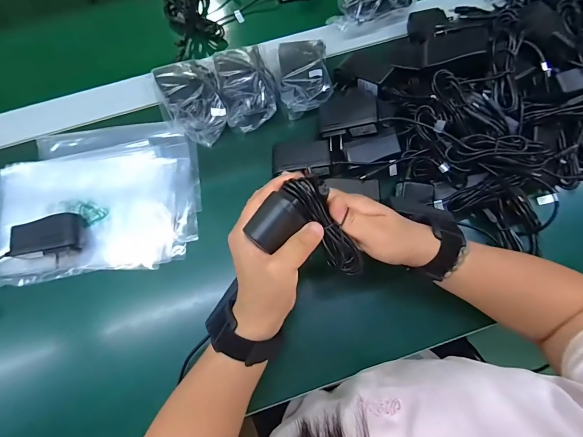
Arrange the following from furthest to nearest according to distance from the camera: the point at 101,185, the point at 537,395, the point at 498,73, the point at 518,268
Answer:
the point at 101,185, the point at 498,73, the point at 518,268, the point at 537,395

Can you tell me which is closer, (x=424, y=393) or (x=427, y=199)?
(x=424, y=393)

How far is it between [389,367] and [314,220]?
0.552ft

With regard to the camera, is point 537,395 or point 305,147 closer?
point 537,395

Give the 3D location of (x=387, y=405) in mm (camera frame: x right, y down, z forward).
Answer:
(79, 155, 275)

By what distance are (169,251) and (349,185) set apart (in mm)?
228

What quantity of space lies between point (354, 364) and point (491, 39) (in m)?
0.405

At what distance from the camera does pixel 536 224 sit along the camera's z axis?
0.398 m

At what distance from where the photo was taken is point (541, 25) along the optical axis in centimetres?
39.7

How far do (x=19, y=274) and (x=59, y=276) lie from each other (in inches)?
1.66

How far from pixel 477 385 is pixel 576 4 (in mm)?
478

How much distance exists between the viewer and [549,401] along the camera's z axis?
0.715 feet

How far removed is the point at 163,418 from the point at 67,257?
8.57 inches

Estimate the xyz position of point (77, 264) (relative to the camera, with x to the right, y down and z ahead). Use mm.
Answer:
(-253, 54, 392)

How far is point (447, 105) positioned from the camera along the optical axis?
1.219ft

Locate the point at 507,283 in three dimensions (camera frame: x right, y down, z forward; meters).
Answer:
(0.212, 0.064, 0.326)

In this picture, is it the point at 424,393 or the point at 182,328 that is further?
the point at 182,328

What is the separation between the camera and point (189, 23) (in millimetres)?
480

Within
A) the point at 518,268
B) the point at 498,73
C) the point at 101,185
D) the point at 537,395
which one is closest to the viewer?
the point at 537,395

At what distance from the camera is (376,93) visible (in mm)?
422

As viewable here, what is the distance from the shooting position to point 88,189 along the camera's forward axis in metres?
0.418

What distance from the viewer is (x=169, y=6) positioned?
1.622ft

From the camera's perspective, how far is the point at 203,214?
0.417 m
